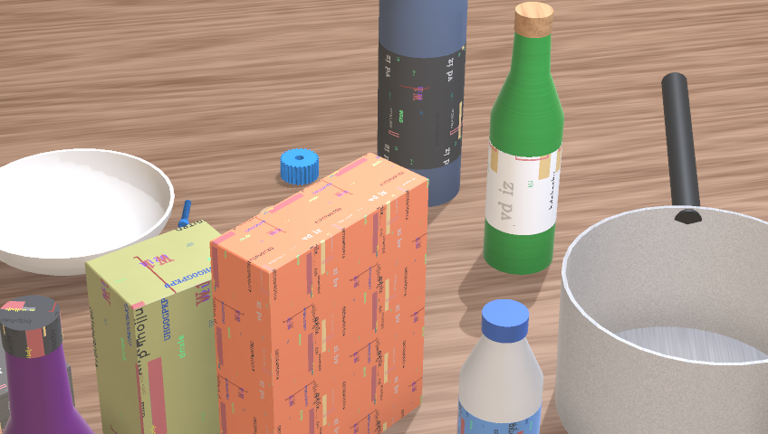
depth at the gear seen at (x=299, y=166) (cm) = 147
line length the bottle seen at (x=524, y=152) to the spot at pixel (x=687, y=200) (cm) = 14
the bowl seen at (x=78, y=208) to the box seen at (x=156, y=334) straight line (cm) = 38
